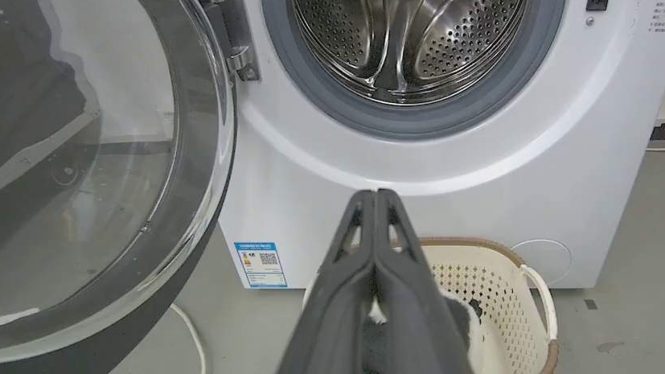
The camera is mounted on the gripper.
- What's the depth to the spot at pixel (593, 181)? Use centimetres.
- 48 cm
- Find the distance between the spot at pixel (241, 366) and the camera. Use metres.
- 0.63 m
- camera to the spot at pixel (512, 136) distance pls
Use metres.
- 0.48 m
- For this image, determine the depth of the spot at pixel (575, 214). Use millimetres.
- 519 mm
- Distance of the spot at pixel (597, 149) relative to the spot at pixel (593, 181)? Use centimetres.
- 5 cm
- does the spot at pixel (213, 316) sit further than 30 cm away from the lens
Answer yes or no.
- Yes
